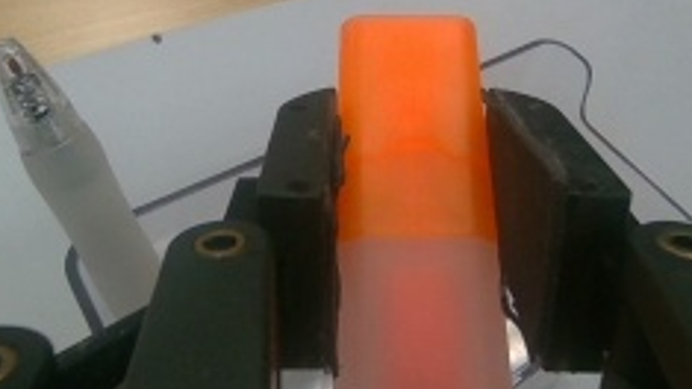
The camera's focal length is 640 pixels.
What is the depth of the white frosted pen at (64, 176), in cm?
9.6
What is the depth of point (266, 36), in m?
0.303
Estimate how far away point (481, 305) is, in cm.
7.8
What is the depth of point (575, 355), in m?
0.080
